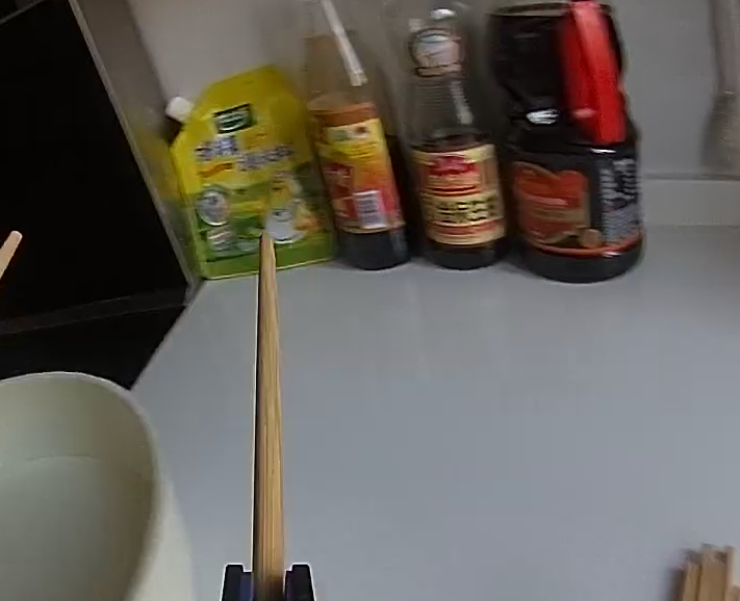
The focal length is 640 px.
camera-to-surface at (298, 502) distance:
32 cm.
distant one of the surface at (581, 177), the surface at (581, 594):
The surface at (581, 177).
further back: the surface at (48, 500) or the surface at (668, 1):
The surface at (668, 1).
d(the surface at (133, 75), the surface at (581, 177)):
36 cm.
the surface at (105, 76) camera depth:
46 cm.
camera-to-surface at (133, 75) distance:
50 cm.
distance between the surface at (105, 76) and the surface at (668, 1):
44 cm.
